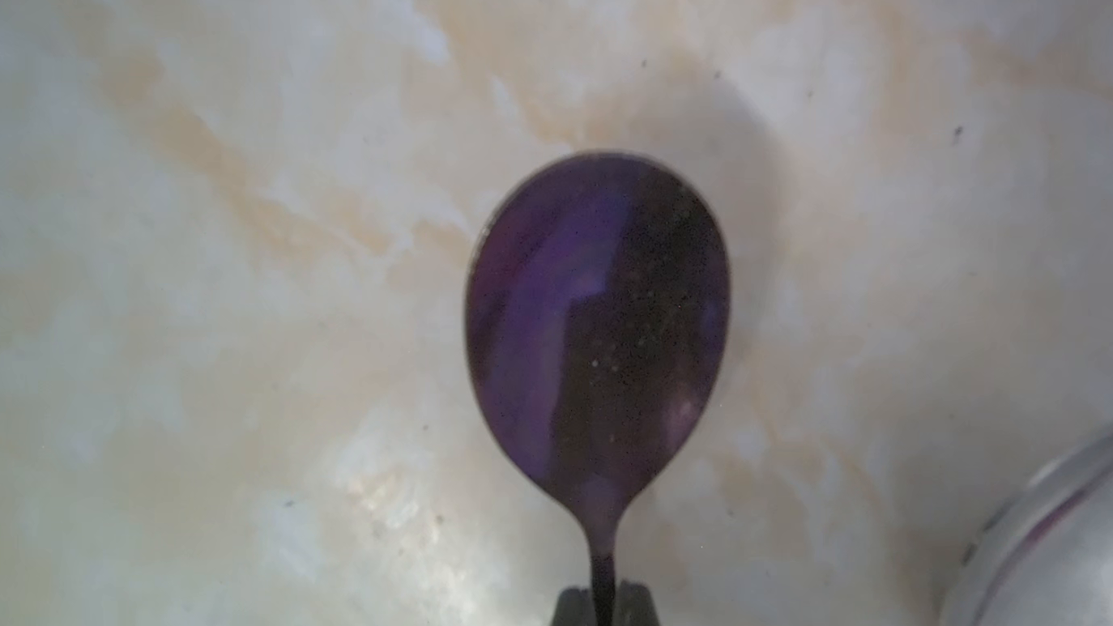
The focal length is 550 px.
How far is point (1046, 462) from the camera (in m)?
0.092
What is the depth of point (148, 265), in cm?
10.3
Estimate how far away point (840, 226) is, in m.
0.092
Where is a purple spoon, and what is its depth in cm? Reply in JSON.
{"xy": [597, 295], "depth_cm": 8.7}
